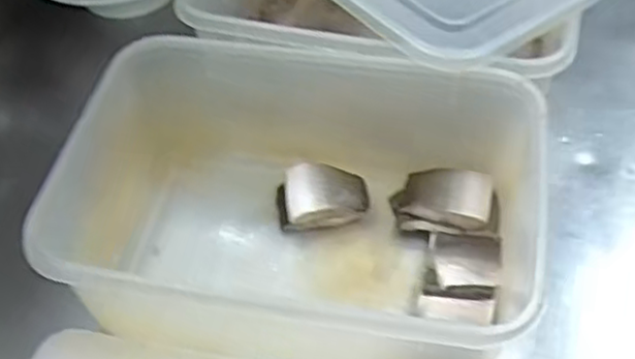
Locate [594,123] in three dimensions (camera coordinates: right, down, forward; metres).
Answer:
(0.232, -0.047, 0.643)

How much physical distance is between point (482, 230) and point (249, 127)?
0.20 meters

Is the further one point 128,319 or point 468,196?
point 468,196

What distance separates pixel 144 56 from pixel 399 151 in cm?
21.0

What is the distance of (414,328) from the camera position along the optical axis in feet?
1.34

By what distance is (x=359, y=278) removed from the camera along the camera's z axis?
547 mm

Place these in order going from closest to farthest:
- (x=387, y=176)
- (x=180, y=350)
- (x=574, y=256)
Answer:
1. (x=180, y=350)
2. (x=574, y=256)
3. (x=387, y=176)

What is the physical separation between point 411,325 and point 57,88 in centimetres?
50.3

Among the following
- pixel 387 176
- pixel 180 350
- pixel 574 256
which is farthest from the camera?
pixel 387 176

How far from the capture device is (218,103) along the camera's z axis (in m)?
0.61

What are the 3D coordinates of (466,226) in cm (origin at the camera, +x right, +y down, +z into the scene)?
(10.9, 3.4, 56.1)

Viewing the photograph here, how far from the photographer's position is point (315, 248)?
1.864ft

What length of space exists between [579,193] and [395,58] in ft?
0.60

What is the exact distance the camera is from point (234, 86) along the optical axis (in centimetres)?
58.8

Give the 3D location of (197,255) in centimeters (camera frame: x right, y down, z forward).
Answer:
(-9.0, 5.7, 56.8)

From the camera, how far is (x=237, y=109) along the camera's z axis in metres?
0.61

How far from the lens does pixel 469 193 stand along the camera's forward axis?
57.4cm

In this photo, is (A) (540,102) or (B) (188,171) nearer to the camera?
(A) (540,102)

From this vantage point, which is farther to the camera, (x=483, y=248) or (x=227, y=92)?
(x=227, y=92)

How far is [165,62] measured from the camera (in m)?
0.58

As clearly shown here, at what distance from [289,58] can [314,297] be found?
0.18 meters

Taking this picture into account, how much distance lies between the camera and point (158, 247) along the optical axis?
57.6cm

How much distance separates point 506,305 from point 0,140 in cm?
54.6
